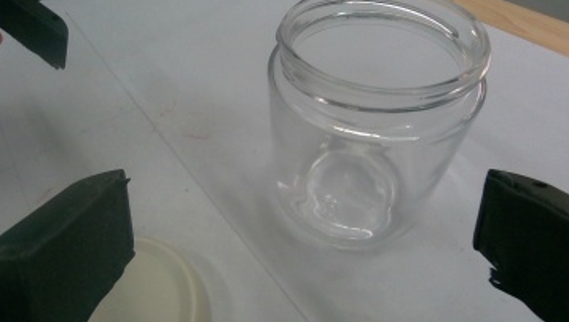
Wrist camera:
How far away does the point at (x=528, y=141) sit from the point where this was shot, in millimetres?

233 mm

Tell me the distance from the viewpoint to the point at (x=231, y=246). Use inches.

7 in

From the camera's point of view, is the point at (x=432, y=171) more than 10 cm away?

yes

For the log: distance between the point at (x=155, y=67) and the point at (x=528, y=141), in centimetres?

29 cm

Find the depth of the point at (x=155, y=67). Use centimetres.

29 cm

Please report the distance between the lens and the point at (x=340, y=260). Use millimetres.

183 mm

